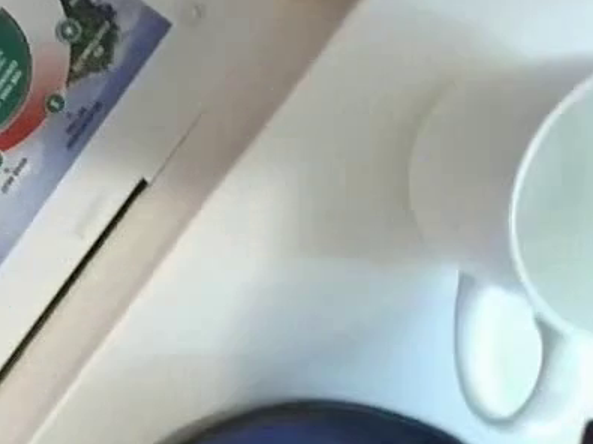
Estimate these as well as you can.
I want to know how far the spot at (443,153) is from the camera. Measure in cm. 39.3 cm.
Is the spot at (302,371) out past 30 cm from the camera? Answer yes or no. Yes.
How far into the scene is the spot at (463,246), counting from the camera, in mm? 385 mm.
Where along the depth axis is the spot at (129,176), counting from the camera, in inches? 22.7 in.
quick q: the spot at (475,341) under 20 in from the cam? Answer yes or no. Yes.
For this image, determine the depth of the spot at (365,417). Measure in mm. 409 mm.
